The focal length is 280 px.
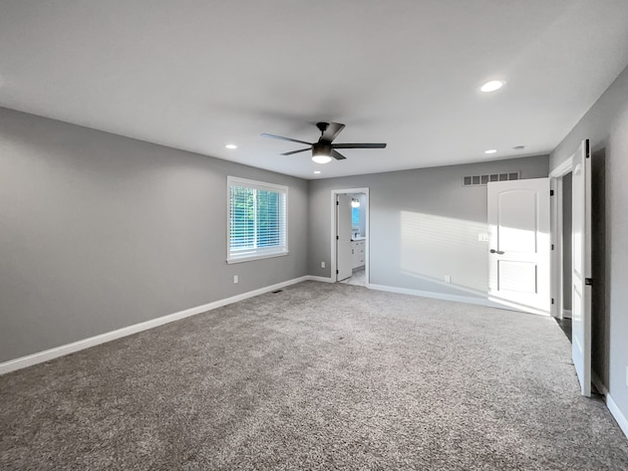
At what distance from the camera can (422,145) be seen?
12.7 ft

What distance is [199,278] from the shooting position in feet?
14.6

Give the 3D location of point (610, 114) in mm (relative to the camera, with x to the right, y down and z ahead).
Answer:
(2321, -951, 2169)

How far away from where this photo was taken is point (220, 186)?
15.6 ft

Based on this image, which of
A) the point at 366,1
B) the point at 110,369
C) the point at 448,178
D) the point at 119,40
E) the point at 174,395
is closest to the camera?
the point at 366,1

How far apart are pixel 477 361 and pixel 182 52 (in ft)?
12.1

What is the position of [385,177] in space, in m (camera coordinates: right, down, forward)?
(1.50, -1.21, 5.82)

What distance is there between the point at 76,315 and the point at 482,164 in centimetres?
626

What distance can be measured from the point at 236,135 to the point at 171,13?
2.01 metres

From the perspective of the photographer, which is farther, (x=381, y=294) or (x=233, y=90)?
(x=381, y=294)

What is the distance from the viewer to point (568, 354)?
296cm

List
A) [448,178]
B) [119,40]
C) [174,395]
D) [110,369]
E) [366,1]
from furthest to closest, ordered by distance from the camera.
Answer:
1. [448,178]
2. [110,369]
3. [174,395]
4. [119,40]
5. [366,1]

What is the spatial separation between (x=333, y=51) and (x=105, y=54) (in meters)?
1.50

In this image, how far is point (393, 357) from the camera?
290cm

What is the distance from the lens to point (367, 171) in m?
5.80

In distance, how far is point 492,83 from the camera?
2156 millimetres

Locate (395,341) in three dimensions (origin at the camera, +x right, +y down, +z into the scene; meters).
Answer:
(0.98, 1.27, 3.32)

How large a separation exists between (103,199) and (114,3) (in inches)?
101

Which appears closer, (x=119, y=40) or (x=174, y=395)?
(x=119, y=40)

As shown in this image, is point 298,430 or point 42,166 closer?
point 298,430

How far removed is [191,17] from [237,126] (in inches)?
65.3

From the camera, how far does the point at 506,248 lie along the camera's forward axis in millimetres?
4476

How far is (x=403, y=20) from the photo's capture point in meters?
1.51
